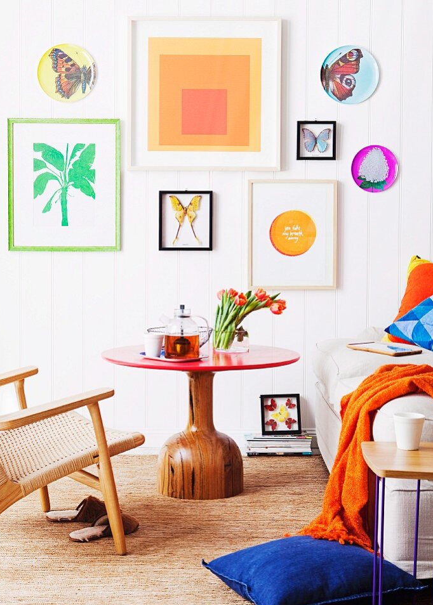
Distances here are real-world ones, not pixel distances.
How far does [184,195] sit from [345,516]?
194 centimetres

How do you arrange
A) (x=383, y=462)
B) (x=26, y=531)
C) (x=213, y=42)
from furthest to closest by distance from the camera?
(x=213, y=42)
(x=26, y=531)
(x=383, y=462)

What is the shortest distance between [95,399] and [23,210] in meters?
1.70

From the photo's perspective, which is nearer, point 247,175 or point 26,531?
point 26,531

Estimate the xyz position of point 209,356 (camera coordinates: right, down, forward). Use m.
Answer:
(-0.03, 0.22, 2.79)

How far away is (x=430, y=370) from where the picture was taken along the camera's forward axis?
2.32 metres

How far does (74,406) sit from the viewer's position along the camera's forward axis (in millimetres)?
2157

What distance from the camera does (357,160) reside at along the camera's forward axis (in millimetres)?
3584

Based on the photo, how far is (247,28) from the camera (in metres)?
3.53

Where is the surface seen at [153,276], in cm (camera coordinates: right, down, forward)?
(-33, -14, 363)

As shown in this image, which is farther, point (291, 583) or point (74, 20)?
point (74, 20)

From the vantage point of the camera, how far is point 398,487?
2.00 meters

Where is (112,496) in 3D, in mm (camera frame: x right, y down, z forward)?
(-336, 628, 2263)

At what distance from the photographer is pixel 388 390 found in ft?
7.09

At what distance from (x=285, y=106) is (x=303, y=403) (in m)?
1.55

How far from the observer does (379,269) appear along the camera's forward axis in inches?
143

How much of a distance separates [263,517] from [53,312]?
1615 mm

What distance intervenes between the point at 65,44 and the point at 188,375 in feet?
6.12

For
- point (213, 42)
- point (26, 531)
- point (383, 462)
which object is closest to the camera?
point (383, 462)

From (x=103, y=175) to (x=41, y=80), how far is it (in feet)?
1.90

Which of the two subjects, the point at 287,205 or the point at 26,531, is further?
the point at 287,205

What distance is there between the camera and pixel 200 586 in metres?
2.09

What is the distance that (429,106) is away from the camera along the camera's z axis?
11.8 ft
